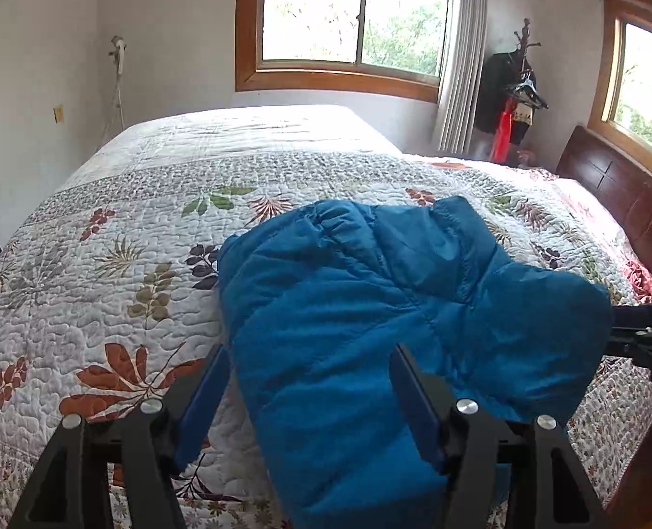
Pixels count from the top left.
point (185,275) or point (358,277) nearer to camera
Point (358,277).
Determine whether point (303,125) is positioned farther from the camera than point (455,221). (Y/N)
Y.
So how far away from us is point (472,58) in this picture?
157 cm.
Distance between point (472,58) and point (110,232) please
237 cm.
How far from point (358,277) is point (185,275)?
23 cm.
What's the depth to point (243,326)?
20 cm.
